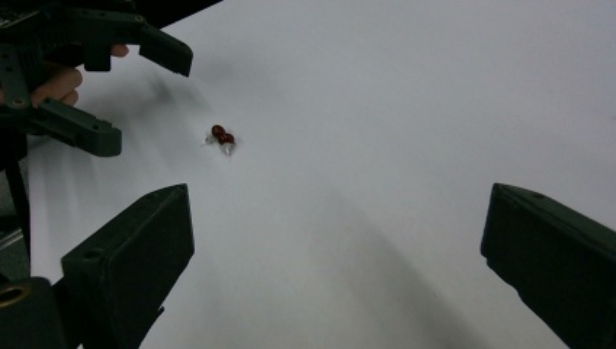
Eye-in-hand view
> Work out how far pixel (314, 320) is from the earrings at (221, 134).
Measured in 3D, the distance from pixel (314, 320) to the earrings at (221, 134) is 0.140 m.
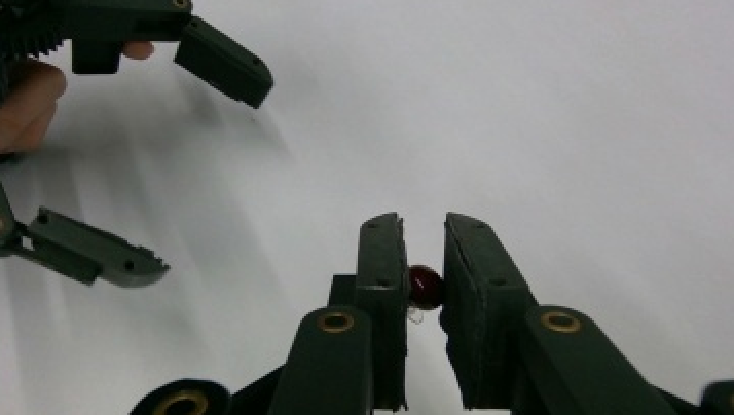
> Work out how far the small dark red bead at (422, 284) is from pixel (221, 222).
Measured in 3D, the distance from the small dark red bead at (422, 284) to pixel (221, 222) is 0.136 m.
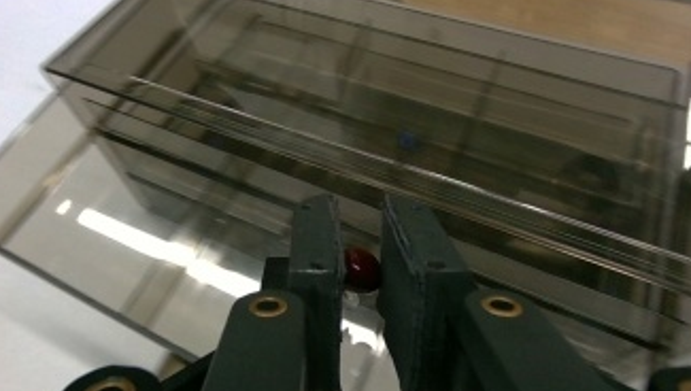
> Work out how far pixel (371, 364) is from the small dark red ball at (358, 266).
Measured in 3D, the distance from pixel (371, 364) to the small dark red ball at (358, 266) is 0.135 m.
